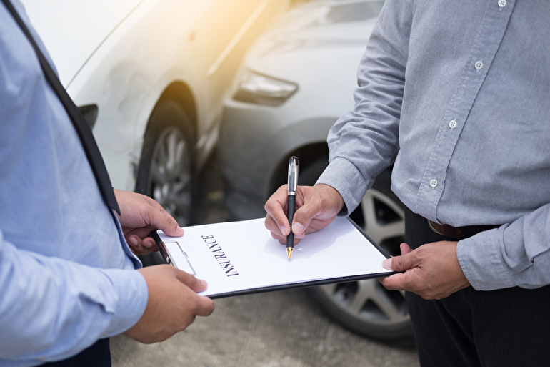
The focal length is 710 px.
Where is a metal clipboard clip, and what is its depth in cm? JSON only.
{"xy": [173, 255], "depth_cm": 90.7}
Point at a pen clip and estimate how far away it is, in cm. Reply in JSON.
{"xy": [293, 175], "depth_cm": 99.0}
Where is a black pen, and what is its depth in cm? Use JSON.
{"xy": [291, 202], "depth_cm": 97.0}
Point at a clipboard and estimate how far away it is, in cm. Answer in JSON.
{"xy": [267, 257], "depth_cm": 92.7}
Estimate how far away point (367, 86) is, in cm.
105.6
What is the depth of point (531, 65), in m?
0.83
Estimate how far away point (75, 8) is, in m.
1.34
